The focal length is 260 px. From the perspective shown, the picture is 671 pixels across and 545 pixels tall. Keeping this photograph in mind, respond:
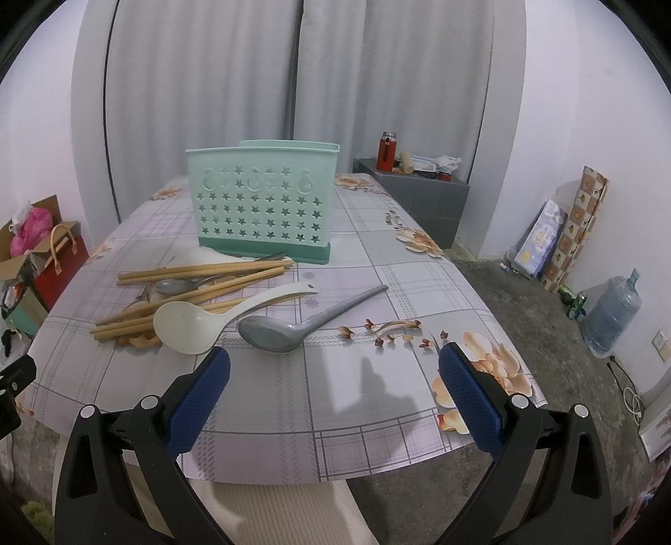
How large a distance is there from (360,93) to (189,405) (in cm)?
137.0

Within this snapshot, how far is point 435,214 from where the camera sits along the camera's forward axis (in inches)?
48.65

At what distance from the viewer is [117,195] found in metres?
0.979

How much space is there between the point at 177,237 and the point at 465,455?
86.7 cm

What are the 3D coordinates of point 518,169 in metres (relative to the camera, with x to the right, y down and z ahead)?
(1.001, -0.580, 1.032)

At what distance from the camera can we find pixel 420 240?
1.300ft

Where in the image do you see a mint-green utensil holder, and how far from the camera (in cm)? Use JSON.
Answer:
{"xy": [262, 206], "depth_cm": 28.6}

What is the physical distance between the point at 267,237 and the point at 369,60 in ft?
4.041

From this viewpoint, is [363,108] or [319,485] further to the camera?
[363,108]

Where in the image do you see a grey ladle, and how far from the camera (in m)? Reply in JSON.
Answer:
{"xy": [289, 327], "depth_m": 0.232}

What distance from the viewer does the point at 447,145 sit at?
4.201 feet

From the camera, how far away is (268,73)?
2.805 feet

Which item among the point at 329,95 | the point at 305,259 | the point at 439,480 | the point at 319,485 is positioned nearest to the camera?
the point at 319,485

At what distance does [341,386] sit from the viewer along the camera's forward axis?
192 millimetres

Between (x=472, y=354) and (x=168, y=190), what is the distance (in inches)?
27.85

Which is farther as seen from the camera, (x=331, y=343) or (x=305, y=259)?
(x=305, y=259)

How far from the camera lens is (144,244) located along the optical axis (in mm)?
332

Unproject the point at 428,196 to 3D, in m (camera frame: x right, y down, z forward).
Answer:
(0.472, -0.393, 1.163)

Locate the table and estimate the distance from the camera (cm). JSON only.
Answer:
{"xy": [378, 403], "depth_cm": 18.1}

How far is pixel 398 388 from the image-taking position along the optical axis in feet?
0.628

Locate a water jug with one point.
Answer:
(615, 315)

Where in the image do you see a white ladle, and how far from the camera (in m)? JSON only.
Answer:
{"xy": [197, 321], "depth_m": 0.211}

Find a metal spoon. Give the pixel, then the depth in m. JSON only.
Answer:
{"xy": [174, 286], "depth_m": 0.256}
